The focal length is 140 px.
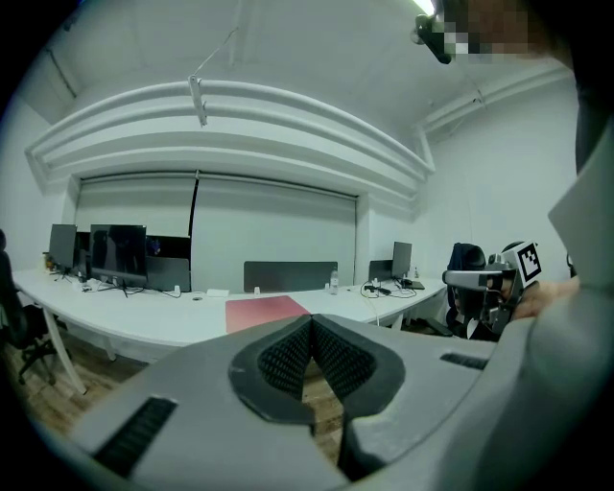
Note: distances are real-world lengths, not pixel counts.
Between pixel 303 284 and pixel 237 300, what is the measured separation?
0.53 metres

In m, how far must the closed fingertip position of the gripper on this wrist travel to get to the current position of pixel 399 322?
1.14

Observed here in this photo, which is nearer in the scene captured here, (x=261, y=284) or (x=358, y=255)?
(x=261, y=284)

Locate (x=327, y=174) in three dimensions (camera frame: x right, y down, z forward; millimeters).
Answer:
(189, -702, 1365)

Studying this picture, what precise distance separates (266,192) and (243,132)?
1.884 feet

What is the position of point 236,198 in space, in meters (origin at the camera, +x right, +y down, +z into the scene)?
(-0.672, -0.420, 1.239)

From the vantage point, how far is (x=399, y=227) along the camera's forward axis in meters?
1.81

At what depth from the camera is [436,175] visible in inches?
62.88

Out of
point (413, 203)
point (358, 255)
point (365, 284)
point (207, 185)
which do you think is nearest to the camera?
point (207, 185)

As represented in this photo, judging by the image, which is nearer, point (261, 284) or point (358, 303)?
point (358, 303)

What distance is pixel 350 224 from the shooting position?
1712mm

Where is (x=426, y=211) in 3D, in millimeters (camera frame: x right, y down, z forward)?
(1734, -480, 1771)

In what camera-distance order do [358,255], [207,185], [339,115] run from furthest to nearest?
[358,255]
[207,185]
[339,115]

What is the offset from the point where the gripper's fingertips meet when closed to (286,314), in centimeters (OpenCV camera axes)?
(-13.2, 33.8, 64.6)

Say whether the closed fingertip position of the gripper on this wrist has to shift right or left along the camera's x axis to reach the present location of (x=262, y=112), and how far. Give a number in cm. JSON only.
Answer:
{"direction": "left", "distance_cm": 33.0}

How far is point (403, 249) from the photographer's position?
1521mm

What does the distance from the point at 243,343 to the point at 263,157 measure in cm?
138.6

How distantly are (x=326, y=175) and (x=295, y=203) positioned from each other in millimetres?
418

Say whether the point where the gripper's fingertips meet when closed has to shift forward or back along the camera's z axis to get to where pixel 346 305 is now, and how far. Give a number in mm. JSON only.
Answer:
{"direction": "forward", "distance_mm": 795}

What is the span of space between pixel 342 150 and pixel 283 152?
0.62 meters

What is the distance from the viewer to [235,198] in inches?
48.64

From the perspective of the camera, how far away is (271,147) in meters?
1.14

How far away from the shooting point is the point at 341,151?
1325 millimetres

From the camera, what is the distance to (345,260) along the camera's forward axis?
167.5cm

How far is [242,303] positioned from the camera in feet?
2.76

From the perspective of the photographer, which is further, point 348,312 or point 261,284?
point 261,284

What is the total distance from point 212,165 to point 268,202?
0.61m
